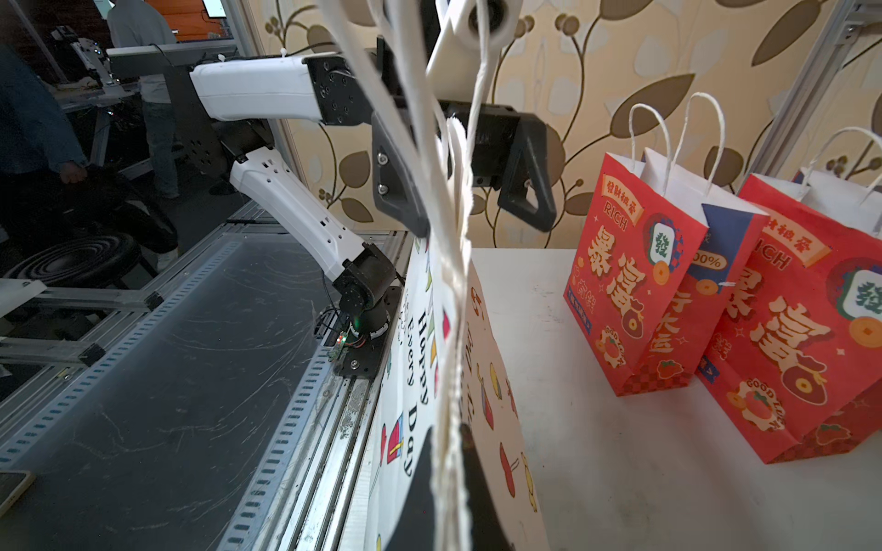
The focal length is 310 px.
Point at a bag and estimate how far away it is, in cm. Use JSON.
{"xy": [791, 366], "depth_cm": 34.2}
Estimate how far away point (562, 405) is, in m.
0.45
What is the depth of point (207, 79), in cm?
33.5
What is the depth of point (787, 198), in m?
0.34
